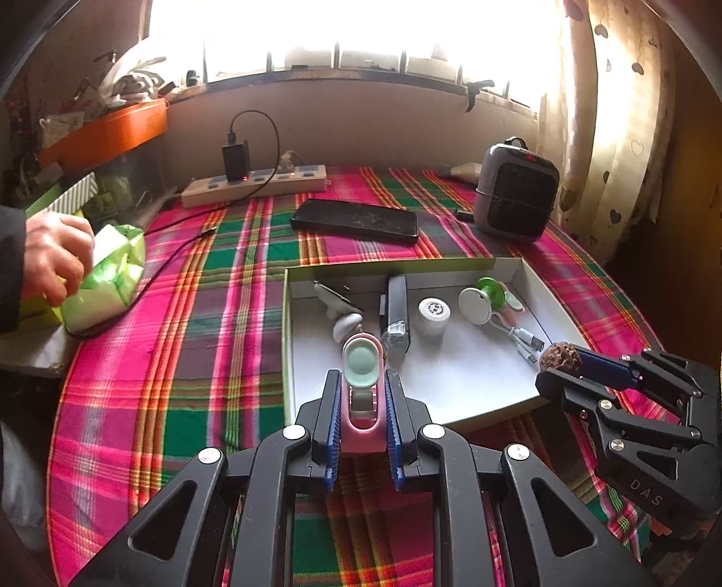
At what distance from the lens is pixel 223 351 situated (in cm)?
20.2

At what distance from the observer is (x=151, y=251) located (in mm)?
293

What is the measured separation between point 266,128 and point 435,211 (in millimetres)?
382

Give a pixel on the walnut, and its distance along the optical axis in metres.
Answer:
[560,356], 0.130 metres

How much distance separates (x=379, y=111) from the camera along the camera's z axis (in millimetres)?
476

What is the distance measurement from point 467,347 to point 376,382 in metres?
0.138

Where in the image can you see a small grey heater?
[517,190]

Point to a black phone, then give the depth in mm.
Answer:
[354, 221], 331 mm

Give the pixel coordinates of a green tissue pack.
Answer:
(108, 280)

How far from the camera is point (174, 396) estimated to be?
168 millimetres

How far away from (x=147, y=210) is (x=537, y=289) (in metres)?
0.626

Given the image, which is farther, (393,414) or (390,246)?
(390,246)

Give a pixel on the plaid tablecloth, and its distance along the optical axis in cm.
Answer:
(181, 343), 20.2 cm

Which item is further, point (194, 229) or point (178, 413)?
point (194, 229)

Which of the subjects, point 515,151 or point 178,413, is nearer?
point 178,413

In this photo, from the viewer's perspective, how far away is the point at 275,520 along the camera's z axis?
0.044 meters

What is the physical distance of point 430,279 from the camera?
0.839 feet

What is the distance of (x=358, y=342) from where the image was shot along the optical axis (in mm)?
117

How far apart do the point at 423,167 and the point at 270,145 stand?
343 millimetres

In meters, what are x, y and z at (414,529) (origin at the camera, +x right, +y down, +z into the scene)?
(0.032, 0.129, 0.121)

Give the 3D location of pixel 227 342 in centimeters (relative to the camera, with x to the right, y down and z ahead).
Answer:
(-10.9, 2.9, 20.8)

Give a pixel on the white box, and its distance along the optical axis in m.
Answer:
(456,407), 0.179 m

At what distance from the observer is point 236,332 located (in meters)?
0.216
